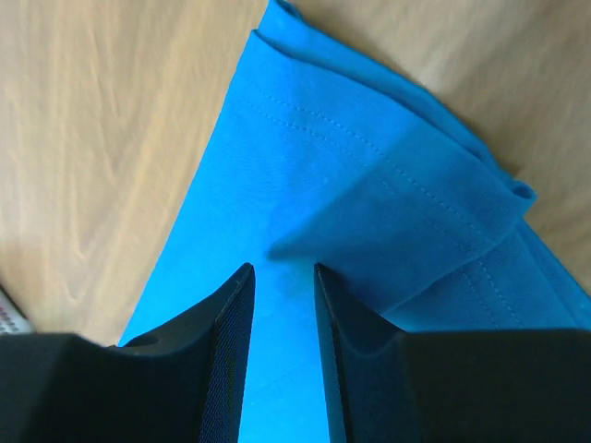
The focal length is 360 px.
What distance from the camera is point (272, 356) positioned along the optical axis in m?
0.190

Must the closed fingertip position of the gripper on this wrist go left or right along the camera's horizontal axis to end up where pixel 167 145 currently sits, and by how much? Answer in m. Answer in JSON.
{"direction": "left", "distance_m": 0.057}

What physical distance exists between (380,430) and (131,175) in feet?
0.650

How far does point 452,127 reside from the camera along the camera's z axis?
9.7 cm

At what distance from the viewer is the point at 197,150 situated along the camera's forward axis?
0.164 meters

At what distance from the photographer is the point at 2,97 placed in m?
0.263

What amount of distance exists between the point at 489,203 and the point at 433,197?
0.015 m

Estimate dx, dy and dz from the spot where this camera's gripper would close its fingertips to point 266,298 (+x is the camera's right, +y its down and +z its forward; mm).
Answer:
(-9, 16, 22)

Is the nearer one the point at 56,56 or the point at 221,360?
the point at 221,360

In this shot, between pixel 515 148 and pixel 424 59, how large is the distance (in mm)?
33

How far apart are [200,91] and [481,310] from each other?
0.430ft

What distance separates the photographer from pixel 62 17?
17.9cm

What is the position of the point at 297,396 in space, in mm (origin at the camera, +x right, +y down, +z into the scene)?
(0, 93, 194)

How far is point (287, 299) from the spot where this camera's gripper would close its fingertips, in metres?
0.021

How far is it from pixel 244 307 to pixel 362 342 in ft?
0.191

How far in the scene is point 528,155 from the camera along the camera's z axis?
3.60 inches

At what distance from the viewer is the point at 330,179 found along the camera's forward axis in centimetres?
12.4

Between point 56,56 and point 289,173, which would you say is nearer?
point 289,173

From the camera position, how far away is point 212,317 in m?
0.091

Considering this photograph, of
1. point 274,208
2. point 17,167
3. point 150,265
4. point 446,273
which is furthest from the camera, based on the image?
point 17,167

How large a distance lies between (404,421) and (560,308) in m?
0.088

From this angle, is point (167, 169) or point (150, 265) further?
point (150, 265)

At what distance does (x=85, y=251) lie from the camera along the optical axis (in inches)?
11.88

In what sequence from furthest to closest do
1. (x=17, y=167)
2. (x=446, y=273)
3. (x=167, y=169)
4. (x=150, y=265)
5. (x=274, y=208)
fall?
(x=17, y=167), (x=150, y=265), (x=167, y=169), (x=274, y=208), (x=446, y=273)

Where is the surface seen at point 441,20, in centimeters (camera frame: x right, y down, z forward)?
(3.6, -5.1, 9.0)

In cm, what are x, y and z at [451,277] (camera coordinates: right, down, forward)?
(4.8, 1.7, 11.3)

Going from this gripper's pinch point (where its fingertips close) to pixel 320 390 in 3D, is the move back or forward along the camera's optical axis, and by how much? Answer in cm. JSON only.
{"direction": "forward", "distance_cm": 3.3}
